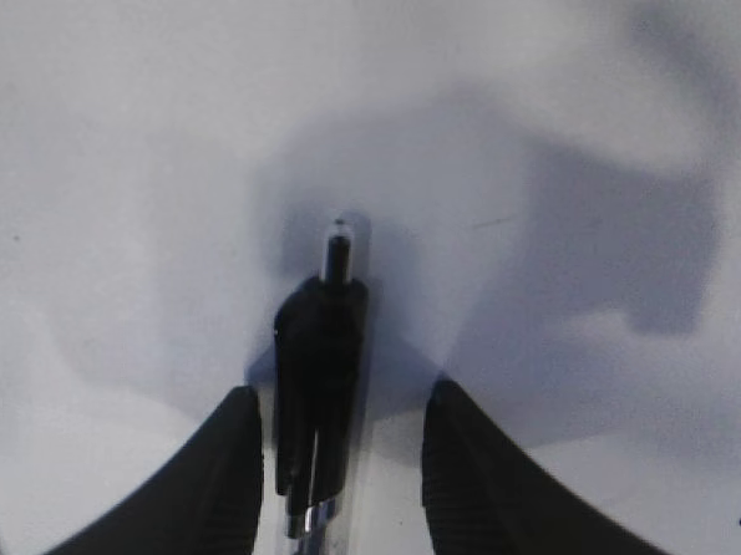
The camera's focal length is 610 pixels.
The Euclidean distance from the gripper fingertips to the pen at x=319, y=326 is 2.7 cm.
